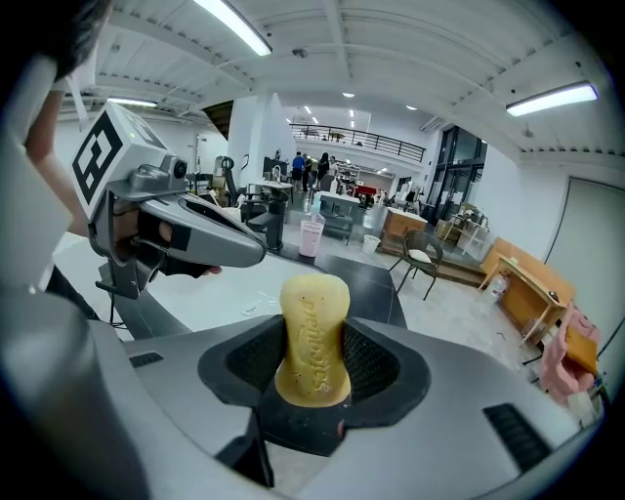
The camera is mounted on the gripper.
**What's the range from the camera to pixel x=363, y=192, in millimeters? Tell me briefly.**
In camera coordinates, pixel x=363, y=192 has a depth of 4432 millimeters.

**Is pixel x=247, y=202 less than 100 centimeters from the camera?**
no

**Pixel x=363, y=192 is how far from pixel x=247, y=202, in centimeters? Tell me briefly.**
Measured point to point, pixel x=247, y=202 and pixel x=363, y=192 are 376.9 centimeters apart.

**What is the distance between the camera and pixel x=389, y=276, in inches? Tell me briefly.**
In camera coordinates, pixel x=389, y=276 has a depth of 17.2 inches.

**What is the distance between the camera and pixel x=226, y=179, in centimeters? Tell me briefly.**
Along the camera's viewing axis, pixel x=226, y=179 is 163.8 centimeters out.

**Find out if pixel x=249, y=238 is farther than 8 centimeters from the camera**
yes

